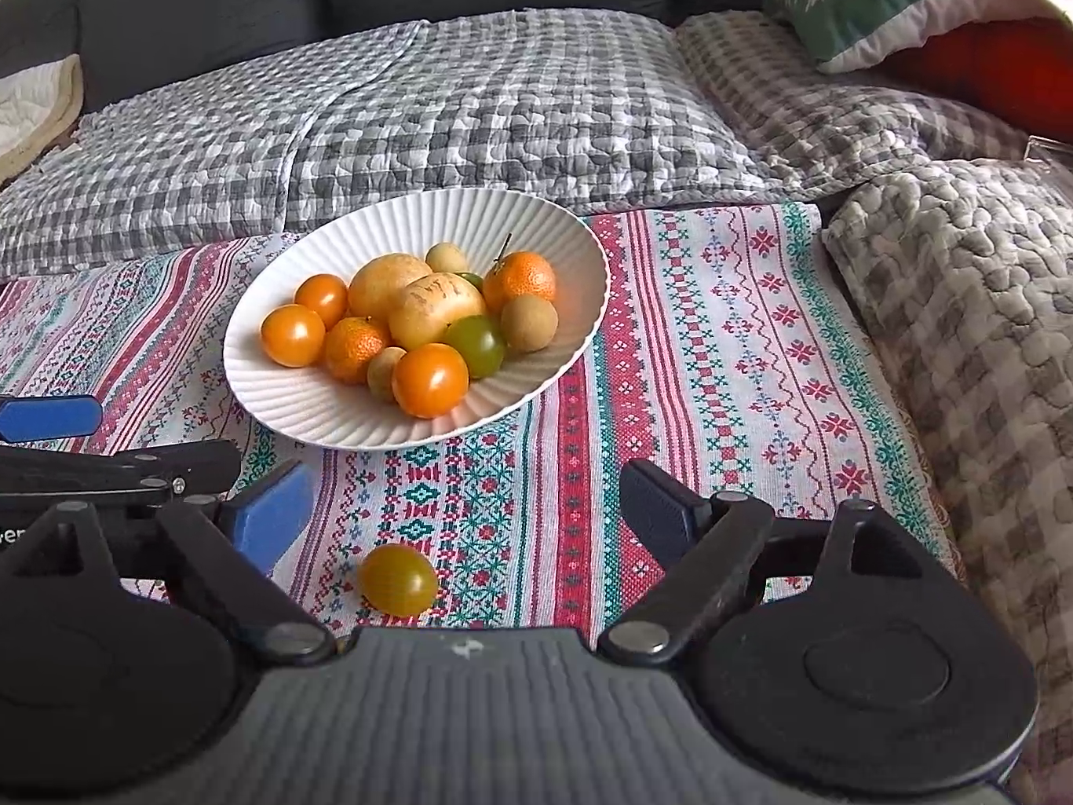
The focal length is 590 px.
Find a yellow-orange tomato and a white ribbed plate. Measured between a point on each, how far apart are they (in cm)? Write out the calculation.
Yellow-orange tomato: pixel (293, 331), depth ≈ 29.7 cm
White ribbed plate: pixel (306, 406), depth ≈ 28.0 cm
Gap in the image plane ≈ 3.8 cm
Depth gap = 29.7 - 28.0 = 1.7 cm
Straight-line distance = √(gap in the image plane² + depth gap²) = √(3.8² + 1.7²) = 4.2 cm
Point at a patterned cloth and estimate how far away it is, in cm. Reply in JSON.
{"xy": [585, 111], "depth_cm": 42.2}
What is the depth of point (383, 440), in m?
0.242
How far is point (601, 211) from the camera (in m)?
0.385
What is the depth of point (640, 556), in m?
0.216
